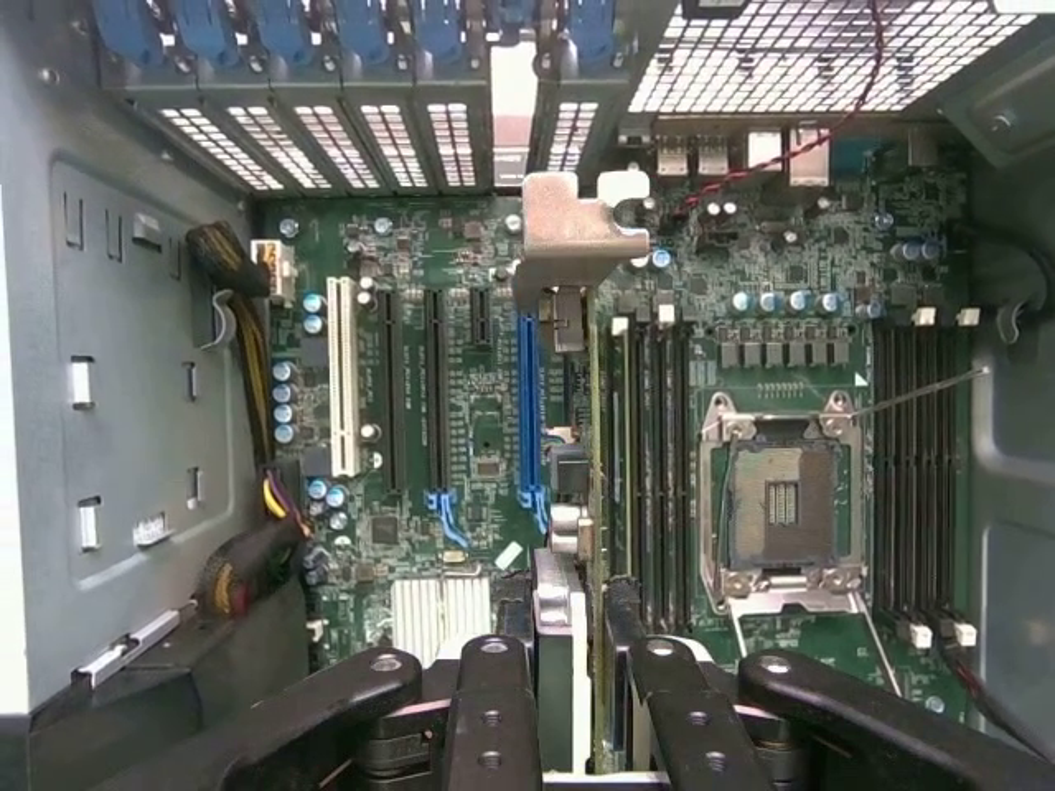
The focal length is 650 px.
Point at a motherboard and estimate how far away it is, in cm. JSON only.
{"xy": [785, 308], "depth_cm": 29.6}
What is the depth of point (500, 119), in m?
0.211
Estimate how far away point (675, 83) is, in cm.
23.1
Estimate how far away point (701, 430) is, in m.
0.295
